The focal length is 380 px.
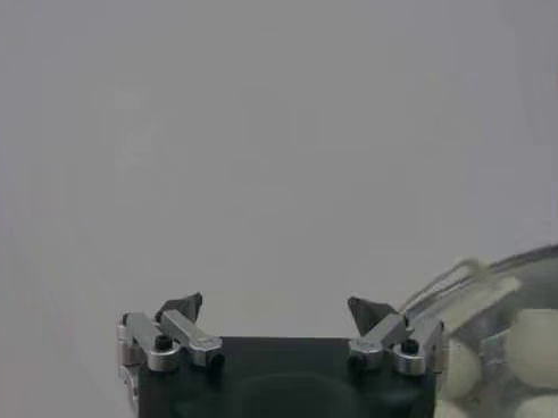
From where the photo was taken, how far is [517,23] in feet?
1.929

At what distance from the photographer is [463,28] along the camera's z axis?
0.588m

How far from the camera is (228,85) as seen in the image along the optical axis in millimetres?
585

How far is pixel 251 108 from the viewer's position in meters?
0.582

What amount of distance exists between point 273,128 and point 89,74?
31.0cm

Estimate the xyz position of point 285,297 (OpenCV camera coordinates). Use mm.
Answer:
(10, 133, 565)

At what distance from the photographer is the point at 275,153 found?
578 mm

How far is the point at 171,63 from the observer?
58.7 centimetres

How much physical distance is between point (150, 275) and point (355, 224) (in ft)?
1.061

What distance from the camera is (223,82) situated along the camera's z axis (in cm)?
58.5

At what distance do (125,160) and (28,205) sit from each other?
0.562 ft

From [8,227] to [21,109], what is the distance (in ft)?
0.626

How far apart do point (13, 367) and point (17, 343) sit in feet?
0.122

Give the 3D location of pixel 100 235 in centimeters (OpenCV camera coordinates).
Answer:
(-28.0, 4.2, 57.3)

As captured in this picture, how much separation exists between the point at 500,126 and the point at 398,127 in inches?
6.03

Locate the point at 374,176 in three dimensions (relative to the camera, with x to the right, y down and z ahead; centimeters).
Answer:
(14.4, -4.9, 57.5)

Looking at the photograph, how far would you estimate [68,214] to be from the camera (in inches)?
22.60

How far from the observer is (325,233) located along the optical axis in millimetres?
571
